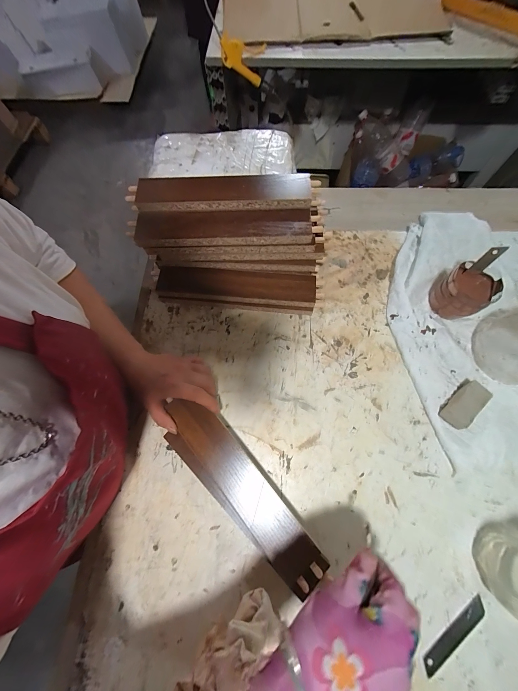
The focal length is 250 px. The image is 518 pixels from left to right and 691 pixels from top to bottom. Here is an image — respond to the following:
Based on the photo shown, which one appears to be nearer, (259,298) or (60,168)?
(259,298)

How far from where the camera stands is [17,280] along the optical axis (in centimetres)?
20.9

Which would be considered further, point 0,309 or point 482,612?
point 482,612

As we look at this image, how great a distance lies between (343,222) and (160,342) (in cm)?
41.6

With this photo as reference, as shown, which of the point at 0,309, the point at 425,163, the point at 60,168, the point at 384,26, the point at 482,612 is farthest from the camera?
the point at 60,168

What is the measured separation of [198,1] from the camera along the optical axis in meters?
1.473

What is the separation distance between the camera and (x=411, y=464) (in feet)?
1.117

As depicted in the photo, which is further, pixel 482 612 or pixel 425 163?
pixel 425 163

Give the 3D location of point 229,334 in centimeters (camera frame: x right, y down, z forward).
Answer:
(-4.8, -1.8, 40.9)

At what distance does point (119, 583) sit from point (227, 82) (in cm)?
162.4

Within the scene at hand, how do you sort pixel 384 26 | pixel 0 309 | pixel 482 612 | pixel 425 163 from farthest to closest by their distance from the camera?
1. pixel 425 163
2. pixel 384 26
3. pixel 482 612
4. pixel 0 309

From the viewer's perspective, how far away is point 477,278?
1.210 ft

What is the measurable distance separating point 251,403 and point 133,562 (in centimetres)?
24.4

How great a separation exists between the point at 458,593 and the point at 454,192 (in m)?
0.638

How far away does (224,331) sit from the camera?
1.351ft

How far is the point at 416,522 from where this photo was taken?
32.1cm

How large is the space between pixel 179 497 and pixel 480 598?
38.2cm

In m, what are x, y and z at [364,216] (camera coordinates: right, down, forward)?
(0.206, -0.250, 0.485)

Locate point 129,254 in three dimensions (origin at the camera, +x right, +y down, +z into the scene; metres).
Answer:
(-0.942, -0.664, 1.818)

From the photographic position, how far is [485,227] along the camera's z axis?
1.457 feet

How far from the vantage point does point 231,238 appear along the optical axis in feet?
1.188

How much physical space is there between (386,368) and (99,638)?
49.8 centimetres

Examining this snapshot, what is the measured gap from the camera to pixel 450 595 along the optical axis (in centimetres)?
29.6
